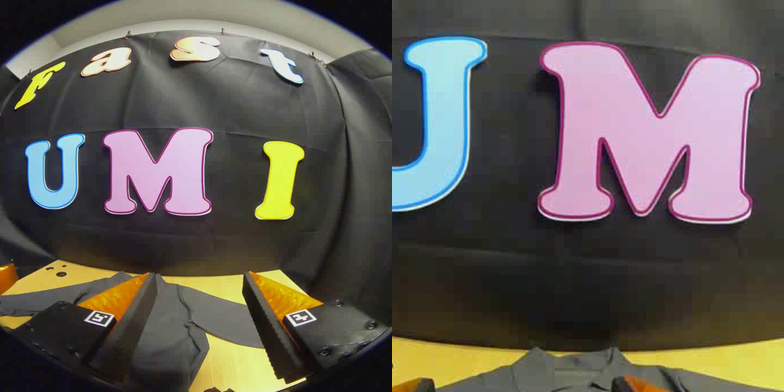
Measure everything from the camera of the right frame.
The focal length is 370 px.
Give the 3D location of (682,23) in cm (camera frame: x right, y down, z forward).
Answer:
(16.0, -31.0, 51.4)

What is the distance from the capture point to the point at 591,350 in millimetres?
640

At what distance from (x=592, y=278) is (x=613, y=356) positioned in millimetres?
173

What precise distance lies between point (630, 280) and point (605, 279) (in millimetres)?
44

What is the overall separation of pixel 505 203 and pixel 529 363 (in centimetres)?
31.6

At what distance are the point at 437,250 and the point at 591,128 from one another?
13.34 inches

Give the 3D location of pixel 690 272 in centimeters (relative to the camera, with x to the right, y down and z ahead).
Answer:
(18.2, 14.6, 61.0)

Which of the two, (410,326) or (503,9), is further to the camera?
(410,326)

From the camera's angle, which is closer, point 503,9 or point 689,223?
point 503,9

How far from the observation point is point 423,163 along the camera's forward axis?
1.721 feet

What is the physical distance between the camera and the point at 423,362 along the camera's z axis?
1.746 feet

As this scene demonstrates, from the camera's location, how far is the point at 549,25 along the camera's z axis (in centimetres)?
50.5

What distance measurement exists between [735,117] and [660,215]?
0.217m

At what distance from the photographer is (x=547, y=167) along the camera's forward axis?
551mm

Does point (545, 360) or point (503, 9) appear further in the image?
point (545, 360)

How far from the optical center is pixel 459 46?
49.5 cm

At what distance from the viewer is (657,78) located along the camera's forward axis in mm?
528

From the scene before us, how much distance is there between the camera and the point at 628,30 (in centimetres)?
51.3

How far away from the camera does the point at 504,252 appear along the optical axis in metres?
0.581

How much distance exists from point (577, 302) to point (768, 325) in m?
0.396

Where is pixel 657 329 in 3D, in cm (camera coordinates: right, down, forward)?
(13.7, 27.8, 63.8)
